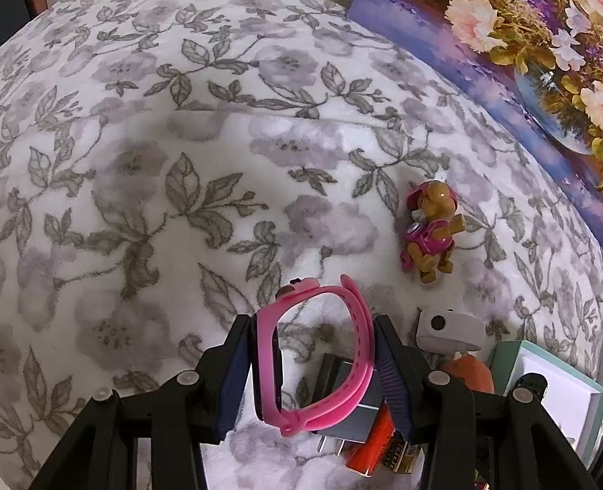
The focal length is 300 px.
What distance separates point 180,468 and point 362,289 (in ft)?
0.582

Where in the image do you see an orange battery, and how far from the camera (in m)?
(371, 446), 0.153 m

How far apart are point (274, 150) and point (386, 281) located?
0.134m

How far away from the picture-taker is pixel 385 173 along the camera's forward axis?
9.55 inches

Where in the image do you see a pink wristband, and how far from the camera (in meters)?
(319,357), 0.187 meters

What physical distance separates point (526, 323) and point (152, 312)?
336 mm

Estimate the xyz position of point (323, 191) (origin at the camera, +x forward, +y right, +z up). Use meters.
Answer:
(0.224, 0.017, 0.041)

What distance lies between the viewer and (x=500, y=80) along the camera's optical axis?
276mm

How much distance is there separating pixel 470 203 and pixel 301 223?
0.566 feet

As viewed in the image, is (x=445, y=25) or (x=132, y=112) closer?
(x=132, y=112)

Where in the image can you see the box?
[551, 378]

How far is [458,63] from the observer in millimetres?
294

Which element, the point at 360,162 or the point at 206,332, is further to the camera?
the point at 360,162

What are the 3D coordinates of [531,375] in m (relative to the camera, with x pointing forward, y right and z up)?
(0.195, 0.217, -0.124)

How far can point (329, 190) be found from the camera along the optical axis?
226 mm

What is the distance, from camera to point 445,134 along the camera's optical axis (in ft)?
0.909

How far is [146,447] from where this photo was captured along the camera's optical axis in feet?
0.466

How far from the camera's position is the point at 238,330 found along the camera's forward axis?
10.2 cm

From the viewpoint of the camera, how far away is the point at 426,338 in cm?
18.1

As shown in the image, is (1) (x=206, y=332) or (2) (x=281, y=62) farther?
(2) (x=281, y=62)

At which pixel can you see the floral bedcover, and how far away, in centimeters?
(119, 157), 19.6 centimeters
